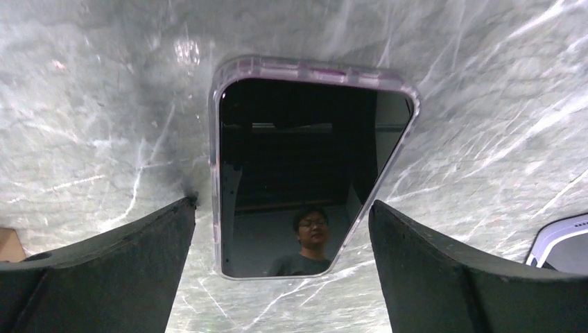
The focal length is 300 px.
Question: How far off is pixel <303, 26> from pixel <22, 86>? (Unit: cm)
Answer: 9

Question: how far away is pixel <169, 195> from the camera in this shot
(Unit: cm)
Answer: 14

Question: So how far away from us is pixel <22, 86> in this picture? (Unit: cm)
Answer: 10

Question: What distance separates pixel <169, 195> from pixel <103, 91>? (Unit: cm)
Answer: 6

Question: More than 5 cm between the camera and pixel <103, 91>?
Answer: Yes.

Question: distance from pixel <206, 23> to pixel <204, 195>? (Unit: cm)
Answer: 8

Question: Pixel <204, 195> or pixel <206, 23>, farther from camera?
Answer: pixel <204, 195>

